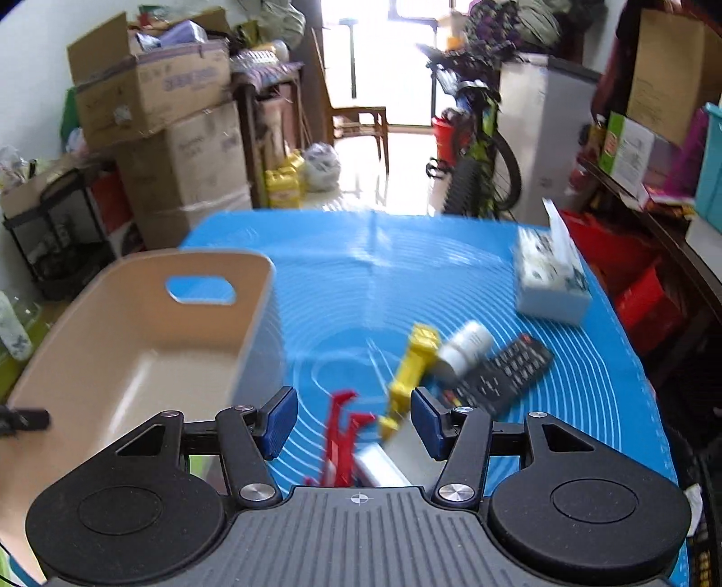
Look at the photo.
real distance the spot at pixel (345,195) to the spot at pixel (527,496)	1816 mm.
remote (x, y)	(506,375)
pixel of the bin	(253,267)
